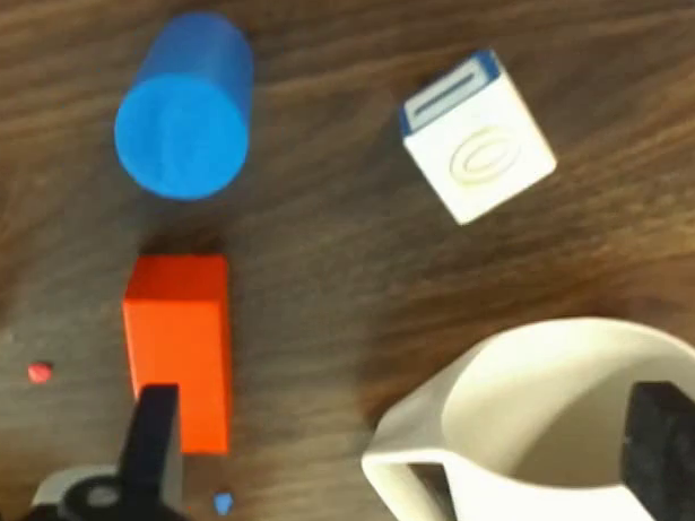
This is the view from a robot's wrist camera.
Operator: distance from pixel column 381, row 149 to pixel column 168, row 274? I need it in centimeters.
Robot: 7.4
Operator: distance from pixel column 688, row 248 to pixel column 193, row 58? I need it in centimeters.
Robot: 16.8
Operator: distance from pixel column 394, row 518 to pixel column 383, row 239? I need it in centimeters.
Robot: 12.4
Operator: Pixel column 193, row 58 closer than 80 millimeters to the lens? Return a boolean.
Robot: False
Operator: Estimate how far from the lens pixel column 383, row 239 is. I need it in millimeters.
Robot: 263
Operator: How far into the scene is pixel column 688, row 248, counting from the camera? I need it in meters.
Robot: 0.272
